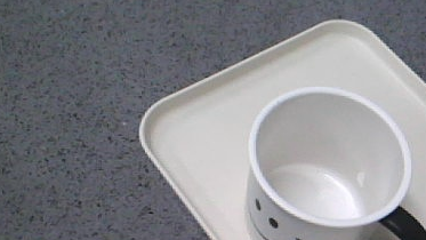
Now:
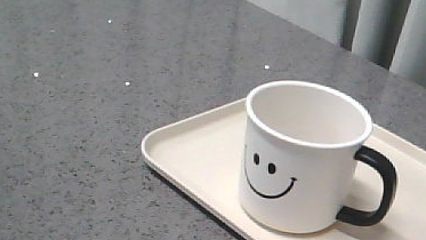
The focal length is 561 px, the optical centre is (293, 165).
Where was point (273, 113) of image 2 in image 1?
[293, 125]
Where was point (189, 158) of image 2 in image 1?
[198, 137]
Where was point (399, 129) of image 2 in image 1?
out of view
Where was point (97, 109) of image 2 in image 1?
[101, 48]
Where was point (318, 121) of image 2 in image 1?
[350, 135]
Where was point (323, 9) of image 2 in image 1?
out of view
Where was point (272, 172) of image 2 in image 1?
[274, 226]
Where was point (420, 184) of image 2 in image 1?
out of view
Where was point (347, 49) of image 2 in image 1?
out of view
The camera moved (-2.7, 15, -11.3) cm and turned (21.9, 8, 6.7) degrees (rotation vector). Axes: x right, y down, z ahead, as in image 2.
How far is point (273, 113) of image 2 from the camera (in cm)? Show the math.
In image 1: (293, 125)
Lens distortion: small
With the camera's turn undone = (293, 125) rotated by (-21.9, -8, -6.7) degrees = (220, 351)
Disparity in y = 351 - 113 = 238 px
Pixels from centre = 351 - 165 = 186 px
Depth = (focal length · move down - pixels from centre · move ahead) / disparity = (561 · 15 - 186 · (-11.3)) / 238 = (8415 - (-2101.8)) / 238 = 10516.8 / 238 = 44.2 cm
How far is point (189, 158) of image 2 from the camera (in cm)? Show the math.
In image 1: (198, 137)
Lens distortion: small
With the camera's turn undone = (198, 137) rotated by (-21.9, -8, -6.7) degrees = (116, 379)
Disparity in y = 379 - 158 = 221 px
Pixels from centre = 379 - 165 = 214 px
Depth = (focal length · move down - pixels from centre · move ahead) / disparity = (561 · 15 - 214 · (-11.3)) / 221 = (8415 - (-2418.2)) / 221 = 10833.2 / 221 = 49.0 cm
